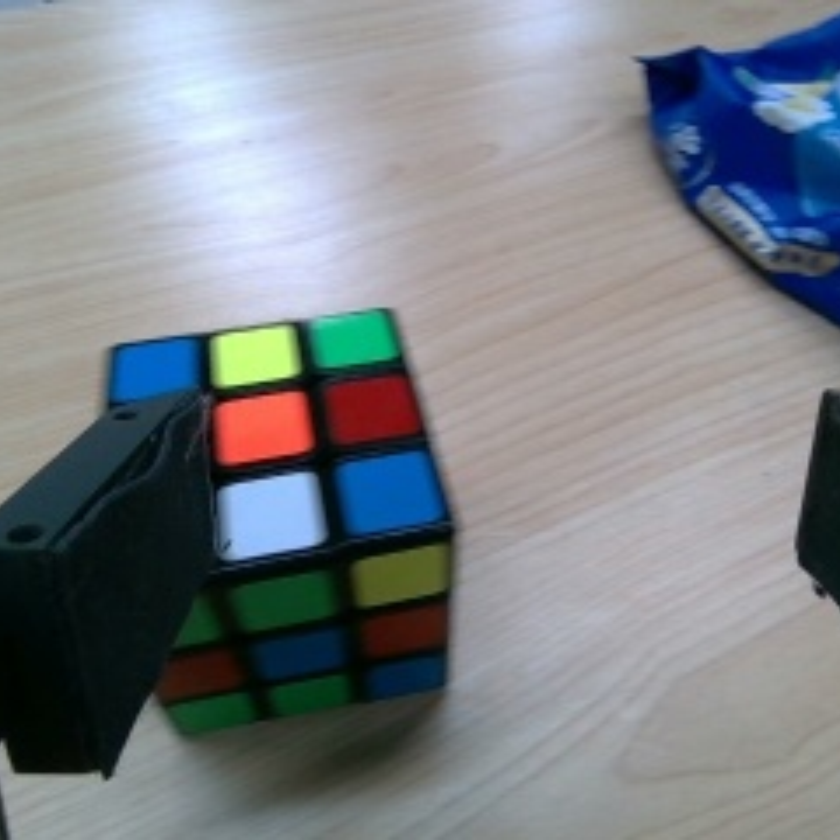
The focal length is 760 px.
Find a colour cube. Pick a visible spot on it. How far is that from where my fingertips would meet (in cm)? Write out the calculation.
Where the fingertips would meet: pixel (497, 433), depth ≈ 11.2 cm
Colour cube: pixel (295, 505), depth ≈ 12.0 cm
Forward = object depth - fingertip depth = 12.0 - 11.2 = 0.8 cm
Right of the fingertips ≈ -3.1 cm
Down from the fingertips ≈ 1.2 cm
Total distance = sqrt(forward^2 + right^2 + down^2) = sqrt(0.8^2 + (-3.1)^2 + 1.2^2) = 3.4 cm
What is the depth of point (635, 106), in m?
0.33
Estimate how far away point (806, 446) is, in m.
0.20
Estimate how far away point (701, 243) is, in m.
0.26
